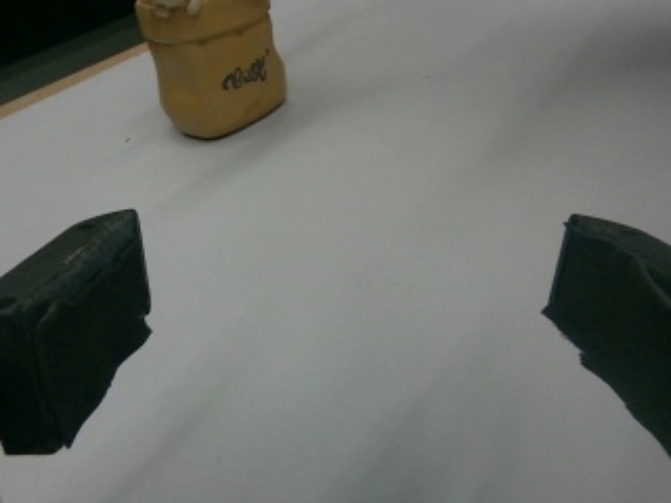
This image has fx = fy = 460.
Query: which one is more distant the surface at (x=607, y=346) or the holder located at (x=219, y=72)
Reply in plain English.
Result: The holder located at (x=219, y=72) is more distant.
Query: which one is more distant the surface at (x=355, y=158) or the surface at (x=340, y=319)
Reply in plain English.
Result: The surface at (x=355, y=158) is more distant.
Query: which one is more distant the surface at (x=147, y=28) or the surface at (x=11, y=338)
Reply in plain English.
Result: The surface at (x=147, y=28) is more distant.
Query: which one is more distant the surface at (x=292, y=279) or the surface at (x=120, y=154)
Reply in plain English.
Result: The surface at (x=120, y=154) is more distant.
Query: Distance of the surface at (x=607, y=346) relative to the holder located at (x=219, y=72)? Reply in plain English.
Result: About 24.5 cm, straight-line.
Query: How far is the surface at (x=147, y=28) from the surface at (x=292, y=279)? Reply in plain English.
Result: ~17.6 cm
